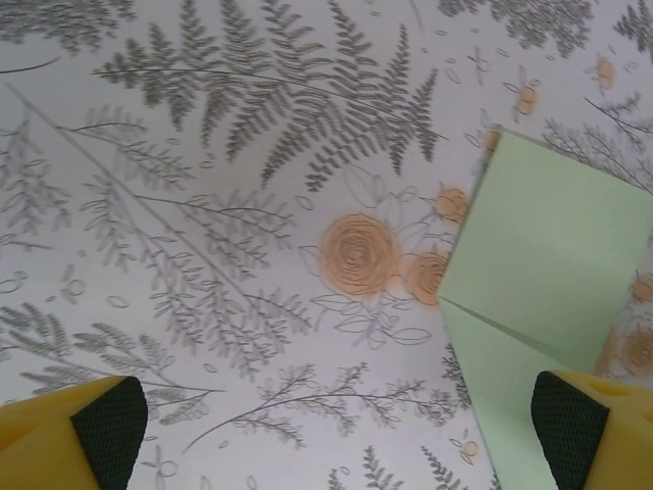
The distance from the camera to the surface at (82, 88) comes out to 0.163 meters.
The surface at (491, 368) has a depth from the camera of 0.209 meters.
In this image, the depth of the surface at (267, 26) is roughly 0.185 meters.
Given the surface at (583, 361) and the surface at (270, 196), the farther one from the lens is the surface at (583, 361).
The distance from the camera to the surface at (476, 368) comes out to 0.207 meters.
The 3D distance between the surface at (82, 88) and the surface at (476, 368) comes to 0.225 meters.
